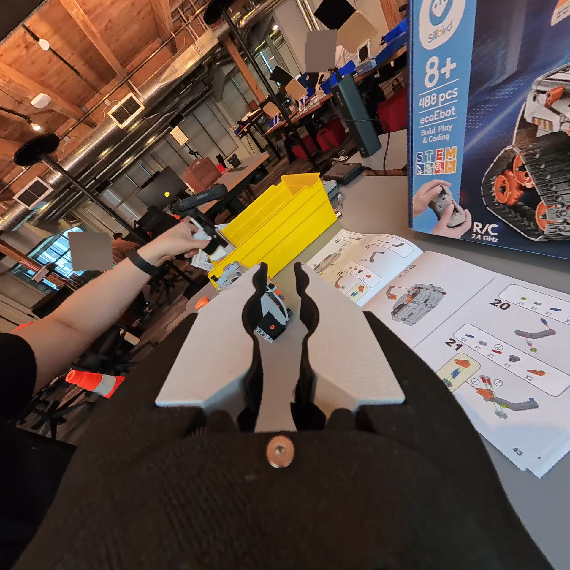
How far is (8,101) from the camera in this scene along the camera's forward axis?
3.734 meters

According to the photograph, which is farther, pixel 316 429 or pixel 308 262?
pixel 308 262

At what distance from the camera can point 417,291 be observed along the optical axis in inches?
10.17

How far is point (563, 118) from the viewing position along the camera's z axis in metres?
0.157

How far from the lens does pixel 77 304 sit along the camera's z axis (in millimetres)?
473

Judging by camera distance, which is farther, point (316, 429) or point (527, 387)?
point (316, 429)

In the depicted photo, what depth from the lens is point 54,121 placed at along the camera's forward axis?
4734 mm

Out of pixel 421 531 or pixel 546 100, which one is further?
pixel 546 100

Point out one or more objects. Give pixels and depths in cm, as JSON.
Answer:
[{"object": "open instruction booklet", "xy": [462, 324], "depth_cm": 21.5}]

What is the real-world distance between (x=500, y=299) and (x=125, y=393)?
0.901ft

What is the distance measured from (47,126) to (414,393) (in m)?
7.322

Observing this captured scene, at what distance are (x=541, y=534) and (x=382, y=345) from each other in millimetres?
156

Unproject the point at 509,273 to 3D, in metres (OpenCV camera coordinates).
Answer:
(0.209, -0.011, 0.222)

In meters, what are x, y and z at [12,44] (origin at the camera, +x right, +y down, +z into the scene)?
(-3.546, -3.136, 3.113)

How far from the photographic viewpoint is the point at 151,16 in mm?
4498

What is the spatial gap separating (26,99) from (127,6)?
224.9cm

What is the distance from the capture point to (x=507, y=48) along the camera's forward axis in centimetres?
16.9

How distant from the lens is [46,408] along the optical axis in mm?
2649
